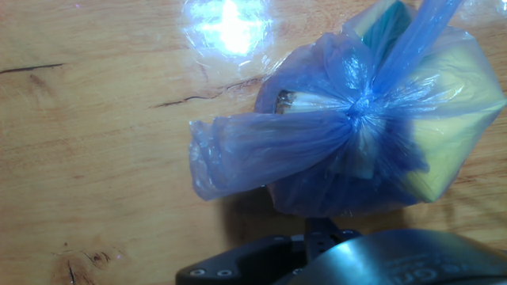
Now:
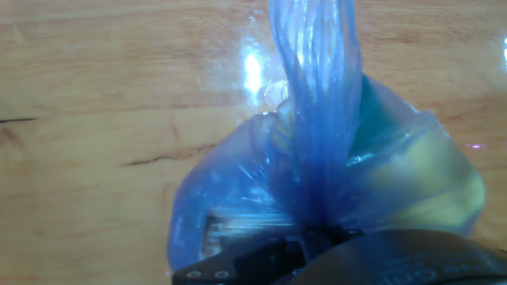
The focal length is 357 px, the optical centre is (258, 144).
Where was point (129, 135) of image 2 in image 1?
[159, 77]
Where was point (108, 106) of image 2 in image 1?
[136, 48]
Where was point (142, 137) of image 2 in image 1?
[171, 78]
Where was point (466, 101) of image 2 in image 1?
[478, 29]
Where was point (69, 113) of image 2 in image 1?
[97, 57]
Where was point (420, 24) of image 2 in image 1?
out of view
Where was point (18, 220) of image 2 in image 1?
[55, 165]
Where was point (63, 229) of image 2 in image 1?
[101, 171]
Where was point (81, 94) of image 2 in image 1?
[108, 37]
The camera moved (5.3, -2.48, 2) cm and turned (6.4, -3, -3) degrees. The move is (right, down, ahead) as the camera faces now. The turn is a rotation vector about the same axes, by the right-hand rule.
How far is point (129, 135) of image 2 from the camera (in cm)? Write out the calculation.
Same point in image 1: (159, 77)
Lens distortion: small
Without the rotation = (159, 77) rotated by (-6.4, 3, 3) degrees = (183, 114)
Parallax in x = 183 - 129 = 54 px
Pixels from centre = 183 - 258 = -75 px
Depth = (focal length × move right - pixels from centre × move ahead) / parallax = (357 × 5.3 - (-75) × 2) / 54 = (1892.1 - (-150)) / 54 = 2042.1 / 54 = 37.8 cm
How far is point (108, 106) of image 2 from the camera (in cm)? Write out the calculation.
Same point in image 1: (136, 48)
Lens distortion: small
Without the rotation = (136, 48) rotated by (-6.4, 3, 3) degrees = (163, 85)
Parallax in x = 163 - 108 = 55 px
Pixels from centre = 163 - 258 = -95 px
Depth = (focal length × move right - pixels from centre × move ahead) / parallax = (357 × 5.3 - (-95) × 2) / 55 = (1892.1 - (-190)) / 55 = 2082.1 / 55 = 37.9 cm
